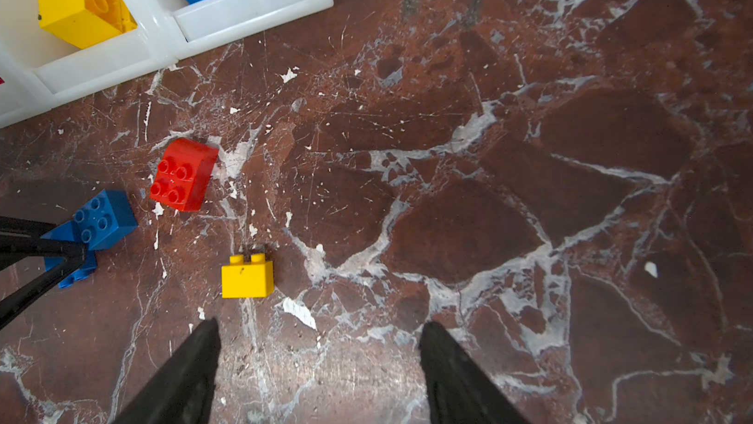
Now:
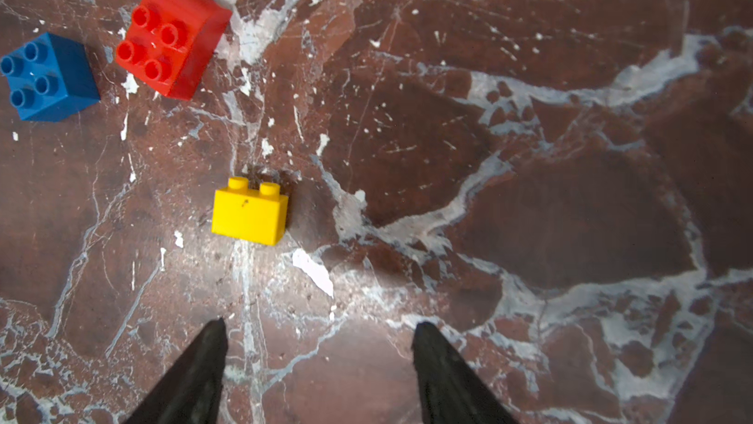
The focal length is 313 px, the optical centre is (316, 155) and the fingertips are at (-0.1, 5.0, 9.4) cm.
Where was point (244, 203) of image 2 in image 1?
[241, 270]
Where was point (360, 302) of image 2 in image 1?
[336, 328]
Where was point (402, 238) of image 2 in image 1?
[353, 271]
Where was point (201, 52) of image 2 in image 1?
[202, 177]
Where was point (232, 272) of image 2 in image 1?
[242, 329]
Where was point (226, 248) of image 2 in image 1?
[236, 312]
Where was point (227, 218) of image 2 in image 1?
[231, 284]
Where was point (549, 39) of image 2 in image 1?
[408, 122]
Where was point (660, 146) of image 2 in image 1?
[492, 169]
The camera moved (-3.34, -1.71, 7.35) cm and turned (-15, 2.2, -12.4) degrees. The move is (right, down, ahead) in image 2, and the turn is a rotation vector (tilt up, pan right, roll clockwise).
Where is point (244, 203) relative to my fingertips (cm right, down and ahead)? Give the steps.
Same point in image 1: (241, 270)
Lens distortion: small, but non-square pixels can throw off triangulation
Estimated depth ≈ 14.2 cm
Right of the camera ≈ -3.2 cm
Down from the camera ≈ 2.0 cm
Offset = (right, down, depth) - fingertips = (-3.2, 2.0, 14.2) - (-0.1, 5.0, 9.4) = (-3.1, -3.0, 4.8) cm
Would closing now pinch that exact spot? no
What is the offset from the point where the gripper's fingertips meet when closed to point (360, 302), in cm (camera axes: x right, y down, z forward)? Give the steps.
Same point in image 1: (336, 328)
Lens distortion: small
With the camera's turn undone = (336, 328) rotated by (15, -2.2, 12.4) degrees = (297, 232)
Disparity in y = 232 - 302 = -70 px
Pixels from centre = 232 - 155 = 77 px
Depth = (focal length * move down - pixels from centre * move ahead) / disparity = (313 * (-1.71) - 77 * 7.35) / (-70) = (-535.23 - 565.95) / (-70) = -1101.18 / (-70) = 15.7 cm
Right of the camera ≈ 2.2 cm
Down from the camera ≈ 6.9 cm
Offset = (right, down, depth) - fingertips = (2.2, 6.9, 15.7) - (-0.1, 5.0, 9.4) = (2.3, 1.9, 6.3) cm
Would closing now pinch that exact spot? no
